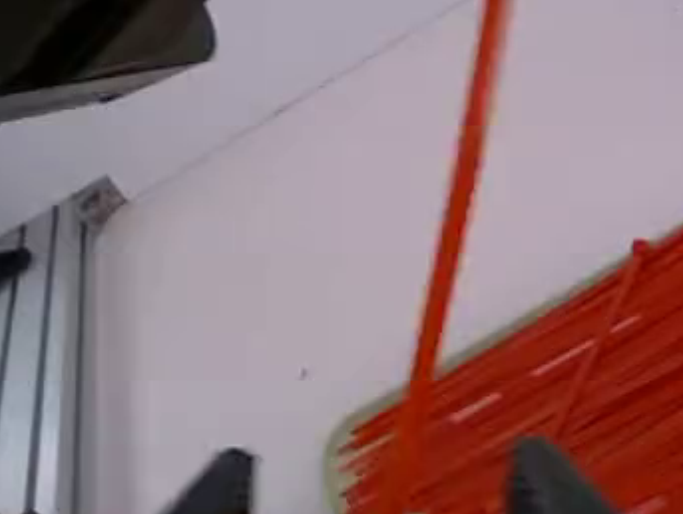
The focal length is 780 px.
does the spot at pixel x=233, y=375 sit further than 42 in away from the lens
(Y/N)
Answer: N
Which is the more faraway one, the spot at pixel x=46, y=317 or the spot at pixel x=666, y=447? Use a full sentence.
Answer: Of the pair the spot at pixel x=46, y=317 and the spot at pixel x=666, y=447, the one farther out is the spot at pixel x=46, y=317.
Camera distance of the spot at pixel x=285, y=317? Tell me briefly.
Answer: The spot at pixel x=285, y=317 sits 22.9 in from the camera.
What's the distance to the spot at pixel x=341, y=238 from the camera position? Use a full sentence.
Answer: Looking through the camera, the spot at pixel x=341, y=238 is about 24.1 in away.
So how far away from us is the spot at pixel x=341, y=497 in this picture? Use a full sentence.
Answer: The image puts the spot at pixel x=341, y=497 at a depth of 17.9 in.
What's the distance to the spot at pixel x=333, y=449 from the camera position? Use a full sentence.
Answer: The distance from the camera to the spot at pixel x=333, y=449 is 18.8 in.
Work out how far the spot at pixel x=233, y=375 is from the spot at pixel x=341, y=497. Use a full sentence.
Answer: distance from the spot at pixel x=233, y=375 to the spot at pixel x=341, y=497 is roughly 5.7 in
